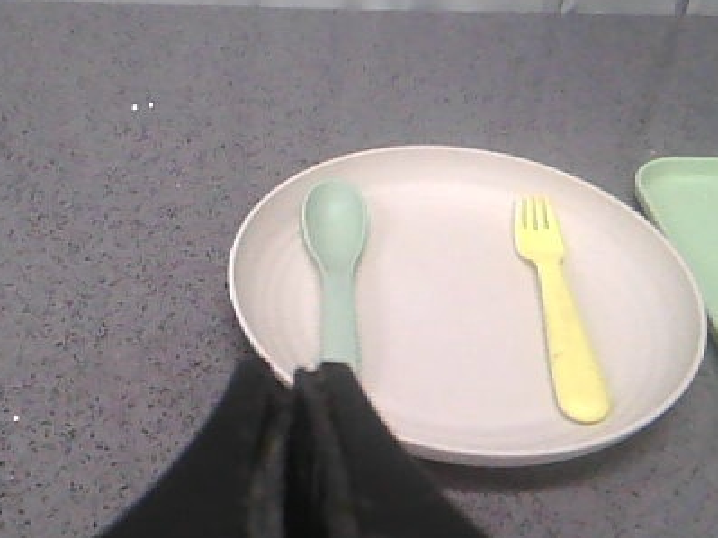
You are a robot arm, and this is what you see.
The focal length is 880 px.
Which is the more faraway one, the point at (191,108) or the point at (542,405)?
1) the point at (191,108)
2) the point at (542,405)
1)

Work out which of the point at (411,492) and the point at (31,409) is closer to the camera.
1) the point at (31,409)
2) the point at (411,492)
2)

Depth estimate for the point at (682,535), please.
1) 0.64 m
2) 0.36 m
2)

What's the range from the camera to the point at (546,200)?
1) 0.50 m
2) 0.29 m
1)

How much distance lies between the point at (31,409) and the point at (546,200), point to point?
1) 0.52 m
2) 0.29 m
2)

Distance between the point at (654,427) and the point at (682,535) please
1) 0.05 m
2) 0.03 m
1)

Is the point at (654,427) less than 0.17 m away from where the picture was taken?
1) Yes
2) No
2)

